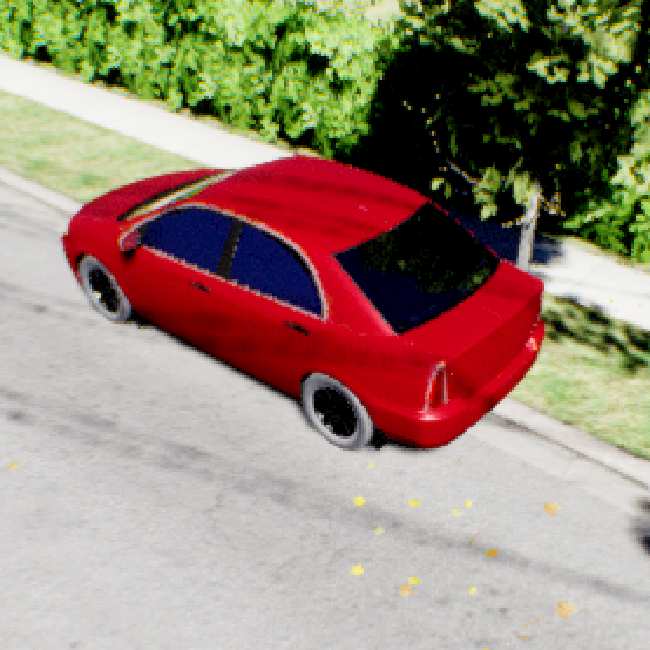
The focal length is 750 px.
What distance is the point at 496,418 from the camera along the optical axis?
6548 millimetres

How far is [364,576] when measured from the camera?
506cm

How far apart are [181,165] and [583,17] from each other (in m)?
6.80

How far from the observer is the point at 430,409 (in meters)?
5.49

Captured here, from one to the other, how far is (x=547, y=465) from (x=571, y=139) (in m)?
2.63

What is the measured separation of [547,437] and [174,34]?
9692 mm

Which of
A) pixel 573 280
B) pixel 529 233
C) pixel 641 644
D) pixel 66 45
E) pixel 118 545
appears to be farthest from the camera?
pixel 66 45

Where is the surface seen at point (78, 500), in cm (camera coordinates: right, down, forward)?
(-187, 139, 576)

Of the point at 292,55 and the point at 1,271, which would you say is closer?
the point at 1,271

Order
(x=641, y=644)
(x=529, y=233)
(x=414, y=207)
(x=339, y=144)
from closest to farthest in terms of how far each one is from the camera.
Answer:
(x=641, y=644) → (x=414, y=207) → (x=529, y=233) → (x=339, y=144)

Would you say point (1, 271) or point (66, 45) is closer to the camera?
point (1, 271)

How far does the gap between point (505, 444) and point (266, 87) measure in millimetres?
7427

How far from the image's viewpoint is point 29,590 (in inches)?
198

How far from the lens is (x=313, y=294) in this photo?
5882 mm

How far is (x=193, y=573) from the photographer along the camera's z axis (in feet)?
16.8

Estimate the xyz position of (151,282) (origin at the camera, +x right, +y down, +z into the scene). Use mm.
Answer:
(-1530, -310, 7048)

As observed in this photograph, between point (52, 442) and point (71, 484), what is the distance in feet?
1.92

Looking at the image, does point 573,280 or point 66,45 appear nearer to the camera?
point 573,280

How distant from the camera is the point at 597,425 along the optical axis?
6.25 metres

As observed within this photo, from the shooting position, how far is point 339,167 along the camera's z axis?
7027 millimetres

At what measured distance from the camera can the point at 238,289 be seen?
6.35 meters

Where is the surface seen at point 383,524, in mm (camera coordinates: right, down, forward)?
(453, 1526, 5477)

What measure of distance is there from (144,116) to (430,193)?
5246 millimetres
